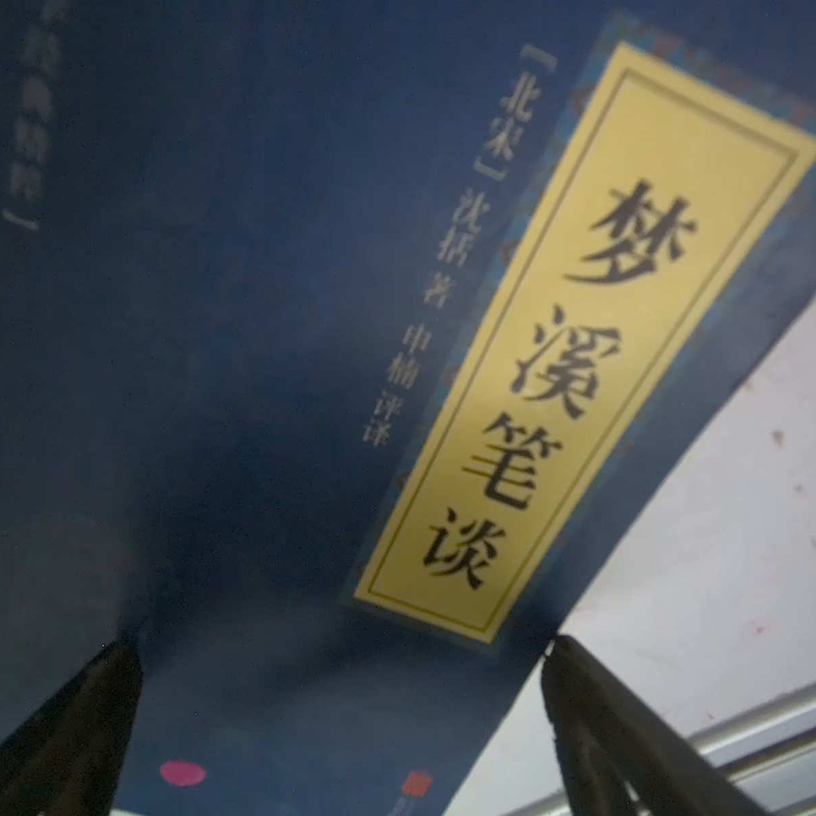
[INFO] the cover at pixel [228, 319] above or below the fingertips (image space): above
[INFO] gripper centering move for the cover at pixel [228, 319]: 20 mm to the left, then 65 mm up
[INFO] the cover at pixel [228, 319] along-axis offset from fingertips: 14 mm
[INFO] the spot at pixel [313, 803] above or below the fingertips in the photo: below
